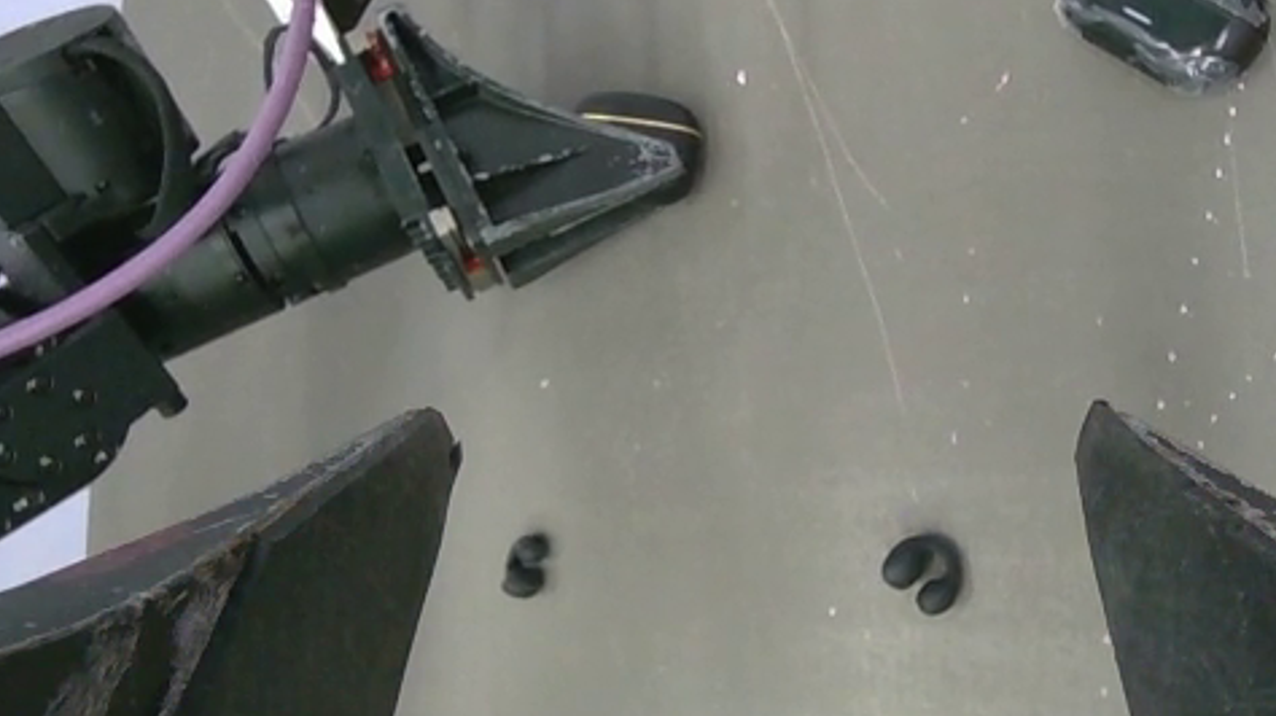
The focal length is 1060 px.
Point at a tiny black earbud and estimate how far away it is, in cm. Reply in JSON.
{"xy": [932, 555], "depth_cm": 35.7}
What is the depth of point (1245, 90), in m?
0.326
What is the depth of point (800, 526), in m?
0.391
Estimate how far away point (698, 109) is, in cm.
44.1
